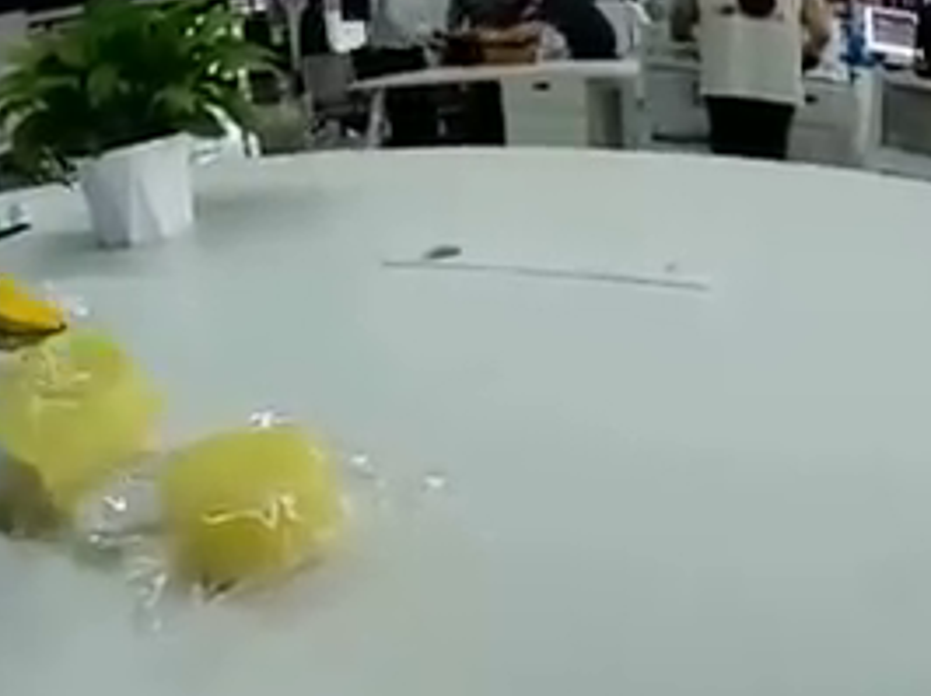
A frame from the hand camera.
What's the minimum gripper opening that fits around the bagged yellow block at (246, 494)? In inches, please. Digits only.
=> 3
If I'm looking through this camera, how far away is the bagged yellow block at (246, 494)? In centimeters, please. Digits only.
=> 30
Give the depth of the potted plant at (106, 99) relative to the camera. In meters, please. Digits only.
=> 0.73
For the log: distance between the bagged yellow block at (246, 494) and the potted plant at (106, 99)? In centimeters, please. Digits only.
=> 65
